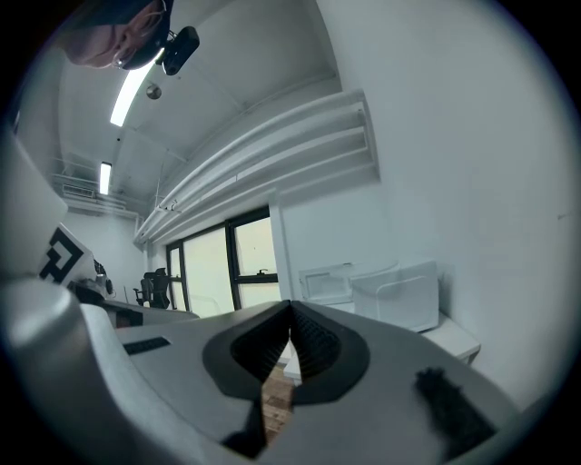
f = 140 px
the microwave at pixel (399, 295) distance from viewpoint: 0.35 m
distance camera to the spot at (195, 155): 1.99 m
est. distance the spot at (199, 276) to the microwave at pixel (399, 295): 2.65 m
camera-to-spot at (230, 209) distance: 1.64 m
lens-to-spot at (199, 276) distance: 2.05 m
